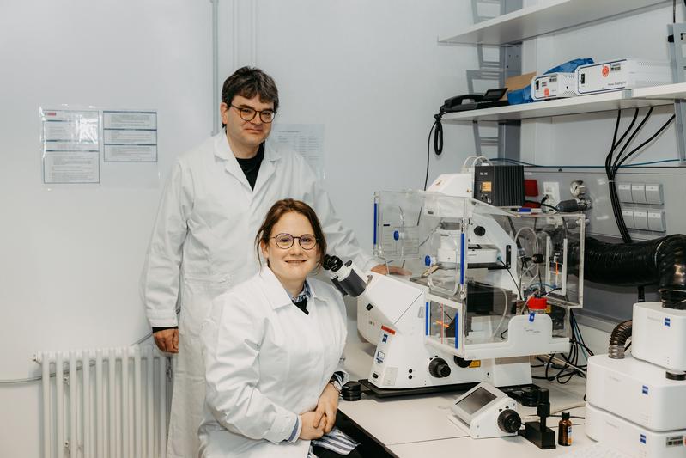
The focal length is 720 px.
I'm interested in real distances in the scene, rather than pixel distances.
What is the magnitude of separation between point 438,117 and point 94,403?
187 centimetres

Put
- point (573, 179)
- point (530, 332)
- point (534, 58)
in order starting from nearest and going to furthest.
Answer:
point (530, 332)
point (573, 179)
point (534, 58)

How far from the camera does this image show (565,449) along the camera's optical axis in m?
1.87

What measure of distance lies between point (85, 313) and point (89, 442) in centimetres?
49

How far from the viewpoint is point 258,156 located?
8.58ft

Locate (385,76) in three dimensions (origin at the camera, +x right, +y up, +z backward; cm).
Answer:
(18, 67, -314)

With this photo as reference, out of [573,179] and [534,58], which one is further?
[534,58]

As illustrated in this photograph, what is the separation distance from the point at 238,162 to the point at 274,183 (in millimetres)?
150

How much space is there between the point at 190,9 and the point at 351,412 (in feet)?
5.60

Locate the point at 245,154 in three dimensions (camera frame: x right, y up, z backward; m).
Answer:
(-0.35, 0.27, -2.57)

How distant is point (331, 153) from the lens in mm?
3080

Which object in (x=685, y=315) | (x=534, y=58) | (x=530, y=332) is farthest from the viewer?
(x=534, y=58)

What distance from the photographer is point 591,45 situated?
2828 mm

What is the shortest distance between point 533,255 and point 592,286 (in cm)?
56

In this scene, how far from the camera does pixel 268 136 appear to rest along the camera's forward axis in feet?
8.82

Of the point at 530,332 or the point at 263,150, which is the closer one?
the point at 530,332

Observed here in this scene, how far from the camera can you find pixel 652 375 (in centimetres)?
179

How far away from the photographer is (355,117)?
10.2 ft

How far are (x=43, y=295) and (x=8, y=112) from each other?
27.5 inches

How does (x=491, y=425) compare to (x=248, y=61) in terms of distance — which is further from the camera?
(x=248, y=61)

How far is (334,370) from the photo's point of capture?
2.07m

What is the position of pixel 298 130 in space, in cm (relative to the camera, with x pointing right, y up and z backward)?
(-19, 42, -303)

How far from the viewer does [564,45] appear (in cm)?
299
